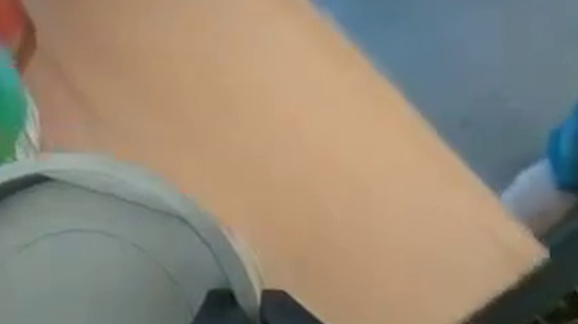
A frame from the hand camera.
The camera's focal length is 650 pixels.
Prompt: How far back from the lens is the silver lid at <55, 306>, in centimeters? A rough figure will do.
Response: 11 centimeters.

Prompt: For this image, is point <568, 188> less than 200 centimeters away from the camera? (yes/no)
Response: Yes.

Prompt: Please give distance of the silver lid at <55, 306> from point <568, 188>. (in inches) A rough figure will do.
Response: 46 inches.

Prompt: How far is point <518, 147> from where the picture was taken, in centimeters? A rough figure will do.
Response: 134 centimeters.

